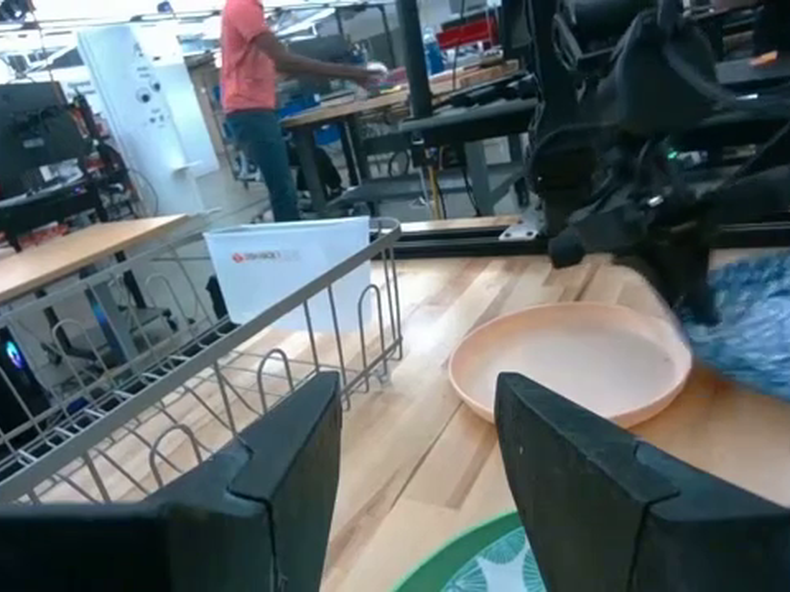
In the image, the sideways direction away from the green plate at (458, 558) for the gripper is left.
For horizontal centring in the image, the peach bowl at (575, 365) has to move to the left.
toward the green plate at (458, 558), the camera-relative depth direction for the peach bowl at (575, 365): closer
